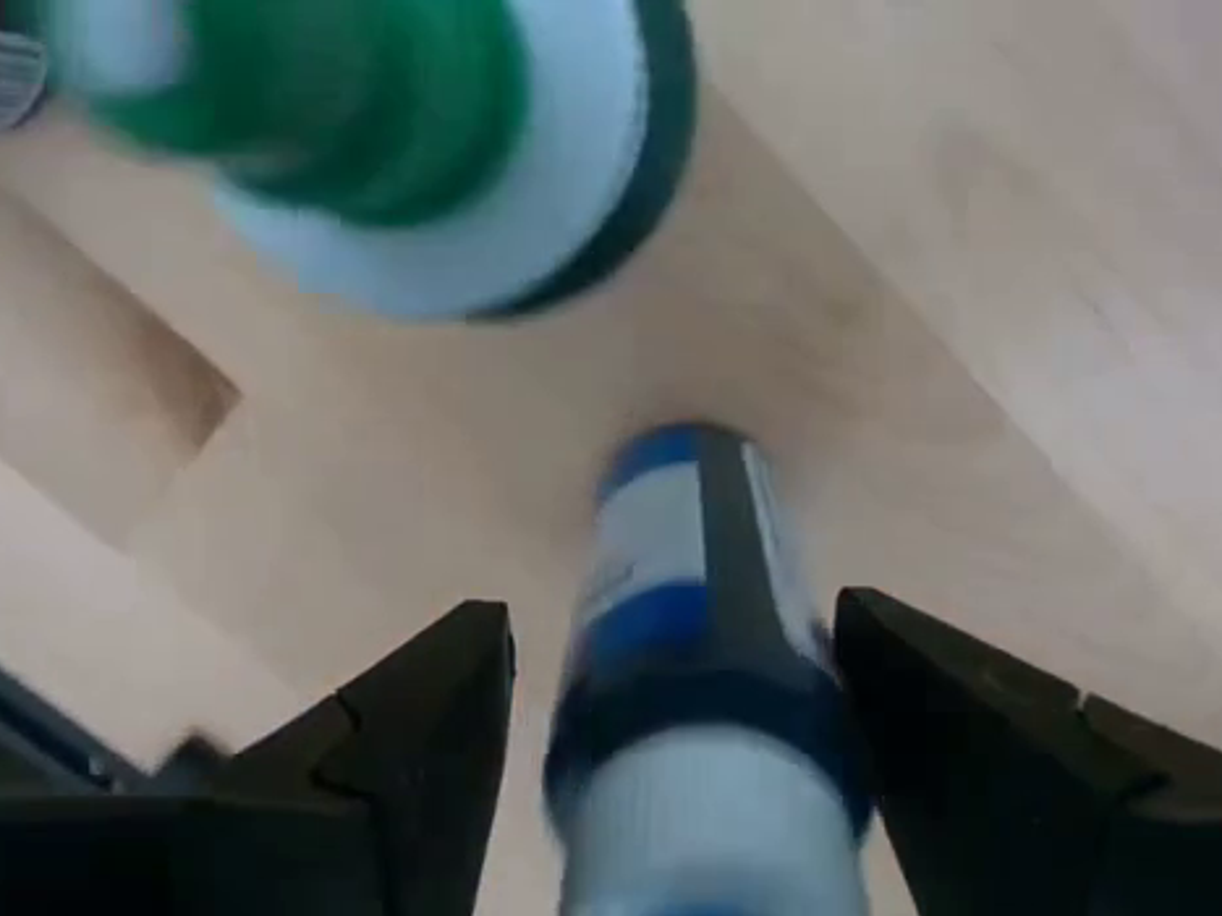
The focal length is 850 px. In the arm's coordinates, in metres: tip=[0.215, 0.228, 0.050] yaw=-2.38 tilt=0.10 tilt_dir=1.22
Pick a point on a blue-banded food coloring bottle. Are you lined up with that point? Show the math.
Blue-banded food coloring bottle: pixel (689, 629)
Going straight down, the gripper lands at: (679, 616)
Error right in the picture ≈ 0.000 m
Error up in the picture ≈ 0.008 m
Picture right, in the arm's axes = (cos(yaw), sin(yaw)) = (cos(-2.38), sin(-2.38)) = (-0.724, -0.690)
Picture up, in the arm's axes = (-sin(yaw), cos(yaw)) = (0.690, -0.724)
Move = error right × picture right + error up × picture up = 0.000 × (-0.724, -0.690) + 0.008 × (0.690, -0.724) = (0.006, -0.006) m
New position = tip + move = (0.215, 0.228) + (0.006, -0.006) = (0.221, 0.222) m
Length of the move = √(0.006² + (-0.006)²) = 0.008 m
Lined up (within 0.02 m)? 0.008 < 0.02, so yes
